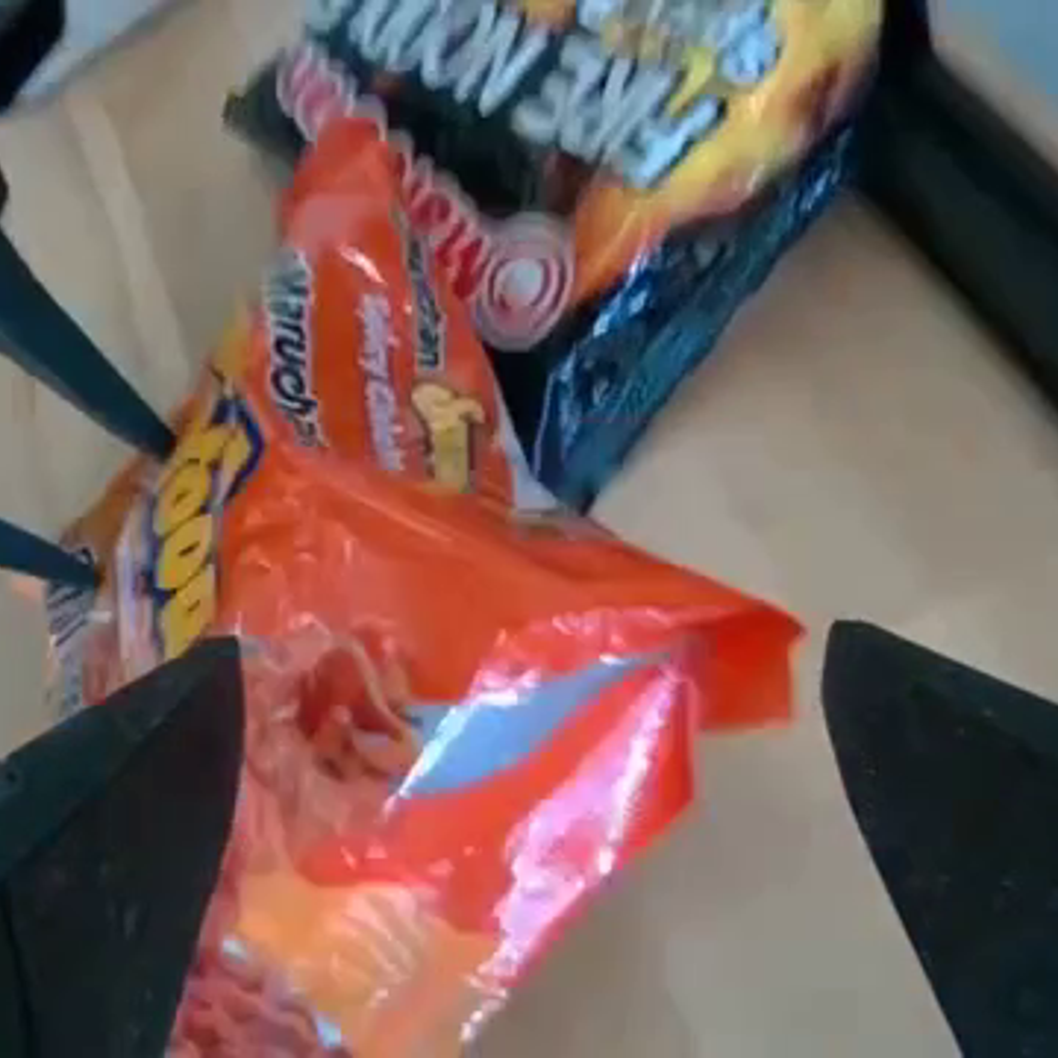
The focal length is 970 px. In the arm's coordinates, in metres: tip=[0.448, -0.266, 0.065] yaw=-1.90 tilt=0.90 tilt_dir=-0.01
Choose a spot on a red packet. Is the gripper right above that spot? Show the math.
Red packet: pixel (380, 648)
Going straight down, the gripper lands at: (558, 725)
Gap right in the picture: about -0.022 m
Gap up in the picture: about 0.012 m
Picture right, in the arm's axes = (cos(yaw), sin(yaw)) = (cos(-1.90), sin(-1.90)) = (-0.323, -0.946)
Picture up, in the arm's axes = (-sin(yaw), cos(yaw)) = (0.946, -0.323)
Move = gap right * picture right + gap up * picture up = -0.022 * (-0.323, -0.946) + 0.012 * (0.946, -0.323) = (0.018, 0.017) m
New position = tip + move = (0.448, -0.266) + (0.018, 0.017) = (0.466, -0.249) m
Length of the move = sqrt(0.018^2 + 0.017^2) = 0.025 m
Lined up (within 0.02 m)? 0.025 >= 0.02, so no
